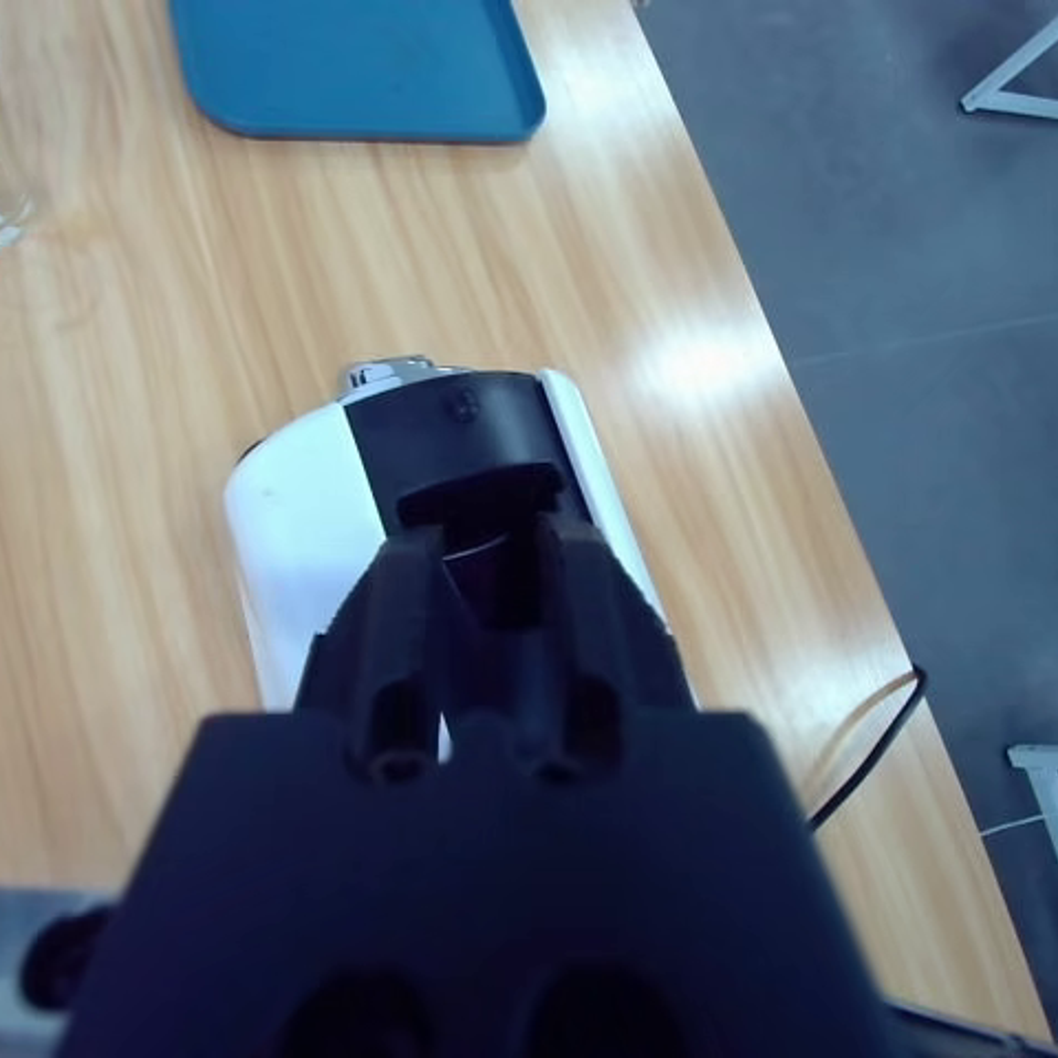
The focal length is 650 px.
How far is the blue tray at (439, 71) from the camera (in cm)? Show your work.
Actual span: about 24.5 cm
Edges: (184, 71), (534, 71)
Span in the image = 534 - 184 = 350 px
Depth = focal length * actual span / span in the image = 650 * 24.5 / 350 = 45.5 cm
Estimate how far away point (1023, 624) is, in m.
1.614
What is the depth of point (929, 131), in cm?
201.2
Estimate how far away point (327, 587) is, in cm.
14.5
